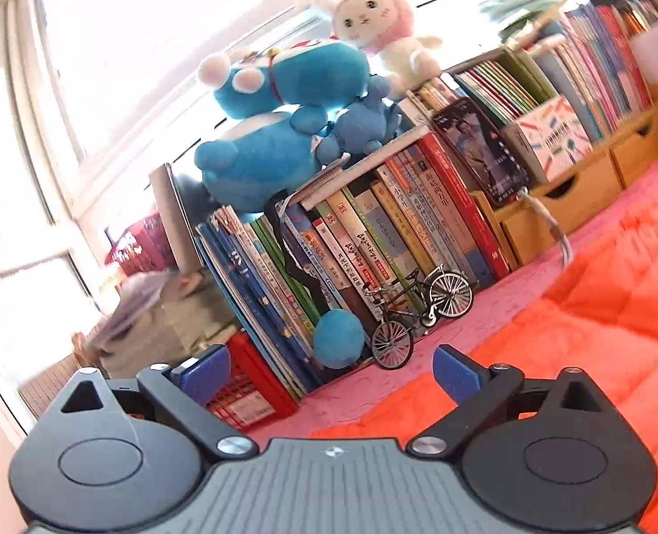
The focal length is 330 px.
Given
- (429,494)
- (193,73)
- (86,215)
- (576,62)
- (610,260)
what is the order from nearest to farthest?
1. (429,494)
2. (610,260)
3. (576,62)
4. (193,73)
5. (86,215)

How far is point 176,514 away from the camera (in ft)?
0.125

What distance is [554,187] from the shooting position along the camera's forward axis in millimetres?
374

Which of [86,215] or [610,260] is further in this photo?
[86,215]

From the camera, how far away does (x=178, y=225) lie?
0.417 meters

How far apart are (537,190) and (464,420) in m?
0.430

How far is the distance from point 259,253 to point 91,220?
55.8 cm

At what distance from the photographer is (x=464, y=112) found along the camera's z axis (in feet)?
1.369

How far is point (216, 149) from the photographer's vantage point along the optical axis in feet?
1.279

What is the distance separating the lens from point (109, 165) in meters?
0.602

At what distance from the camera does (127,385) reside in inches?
3.30

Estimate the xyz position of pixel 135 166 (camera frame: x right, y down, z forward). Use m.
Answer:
(-0.430, -0.223, 0.620)

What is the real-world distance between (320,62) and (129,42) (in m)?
0.536

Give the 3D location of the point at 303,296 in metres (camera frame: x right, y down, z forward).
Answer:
(-0.034, 0.040, 0.449)

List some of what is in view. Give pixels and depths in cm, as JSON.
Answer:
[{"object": "pink cloth", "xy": [503, 310], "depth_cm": 36.1}]

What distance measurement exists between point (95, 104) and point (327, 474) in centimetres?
87.8

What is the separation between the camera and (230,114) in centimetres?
45.7

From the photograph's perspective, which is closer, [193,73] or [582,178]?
[582,178]
